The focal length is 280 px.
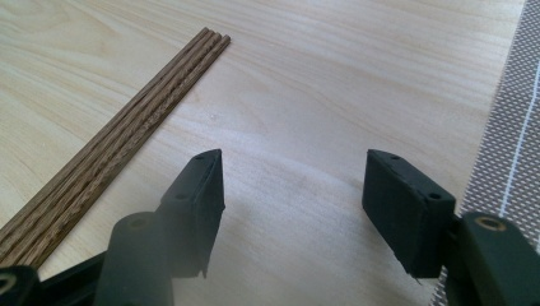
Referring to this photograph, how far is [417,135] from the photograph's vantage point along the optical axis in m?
0.122

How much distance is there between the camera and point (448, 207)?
6.5cm

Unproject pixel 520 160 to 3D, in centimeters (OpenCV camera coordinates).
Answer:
(10.1, 0.3, 11.1)

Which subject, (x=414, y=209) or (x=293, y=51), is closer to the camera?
(x=414, y=209)

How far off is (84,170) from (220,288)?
85 millimetres

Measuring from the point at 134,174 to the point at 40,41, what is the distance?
136mm

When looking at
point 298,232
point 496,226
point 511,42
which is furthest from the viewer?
point 511,42

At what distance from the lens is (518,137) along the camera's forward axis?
0.115 meters

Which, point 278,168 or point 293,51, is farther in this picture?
point 293,51

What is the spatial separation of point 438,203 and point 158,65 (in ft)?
0.512

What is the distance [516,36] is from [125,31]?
22.4cm

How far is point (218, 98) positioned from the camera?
145 mm

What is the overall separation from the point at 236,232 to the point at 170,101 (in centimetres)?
7.7

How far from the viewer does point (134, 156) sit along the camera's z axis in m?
0.135

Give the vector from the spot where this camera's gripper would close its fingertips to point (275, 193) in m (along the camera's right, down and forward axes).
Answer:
(-0.006, 0.011, 0.006)

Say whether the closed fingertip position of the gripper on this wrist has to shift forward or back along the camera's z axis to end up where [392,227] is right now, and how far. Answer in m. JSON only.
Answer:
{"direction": "back", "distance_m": 0.034}

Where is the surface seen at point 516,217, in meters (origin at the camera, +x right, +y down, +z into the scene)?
(0.092, 0.024, 0.102)

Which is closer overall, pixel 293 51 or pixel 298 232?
pixel 298 232

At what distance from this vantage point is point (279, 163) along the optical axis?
12.4 centimetres

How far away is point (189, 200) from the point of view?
0.222 ft

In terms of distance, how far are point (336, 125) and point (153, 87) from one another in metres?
0.099

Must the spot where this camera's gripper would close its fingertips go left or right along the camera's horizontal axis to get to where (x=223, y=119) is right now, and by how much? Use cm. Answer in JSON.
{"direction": "left", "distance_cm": 3.2}

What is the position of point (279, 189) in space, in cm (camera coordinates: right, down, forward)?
(0.4, 1.6, 11.9)

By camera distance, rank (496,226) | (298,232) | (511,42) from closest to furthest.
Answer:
1. (496,226)
2. (298,232)
3. (511,42)

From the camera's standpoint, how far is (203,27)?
17.2cm

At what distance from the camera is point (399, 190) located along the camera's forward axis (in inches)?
2.94

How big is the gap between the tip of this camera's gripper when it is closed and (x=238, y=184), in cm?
2.6
